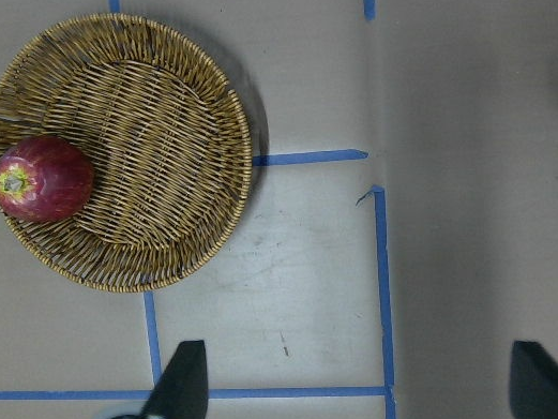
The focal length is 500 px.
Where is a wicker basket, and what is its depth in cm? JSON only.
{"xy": [115, 84], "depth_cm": 46.8}
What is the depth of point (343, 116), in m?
0.458
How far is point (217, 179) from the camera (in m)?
0.469
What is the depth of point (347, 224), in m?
0.473
